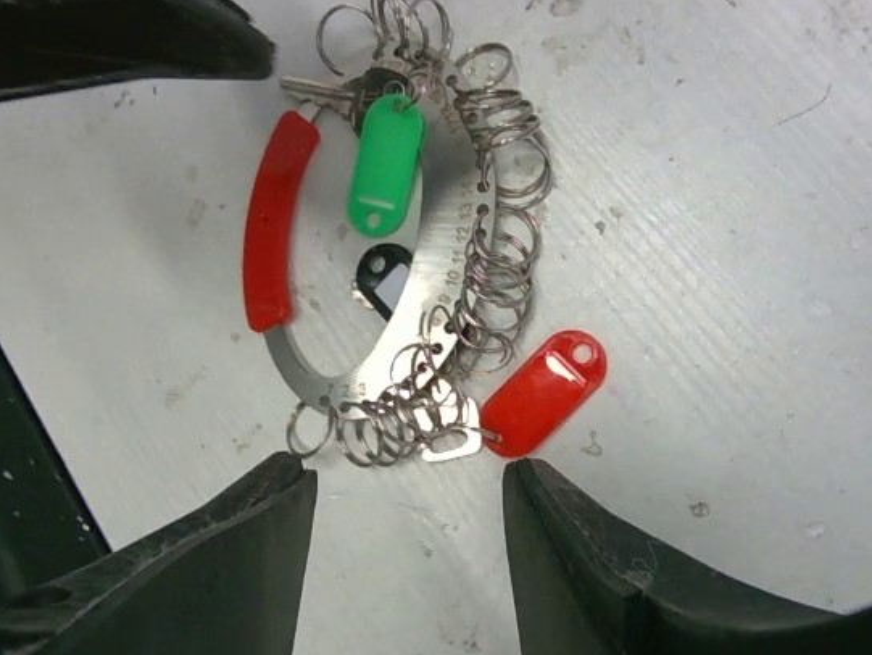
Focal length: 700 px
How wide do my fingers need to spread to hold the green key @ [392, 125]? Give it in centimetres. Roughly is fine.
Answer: 2 centimetres or so.
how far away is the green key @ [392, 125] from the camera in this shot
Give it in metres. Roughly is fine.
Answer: I'd estimate 0.24 metres.
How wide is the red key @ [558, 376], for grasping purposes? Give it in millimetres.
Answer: Approximately 22 millimetres.
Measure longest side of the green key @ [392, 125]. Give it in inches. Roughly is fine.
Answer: Maybe 2 inches.
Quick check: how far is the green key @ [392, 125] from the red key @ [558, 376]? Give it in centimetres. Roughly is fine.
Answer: About 10 centimetres.
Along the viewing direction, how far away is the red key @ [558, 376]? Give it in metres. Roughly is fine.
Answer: Estimated at 0.23 metres.
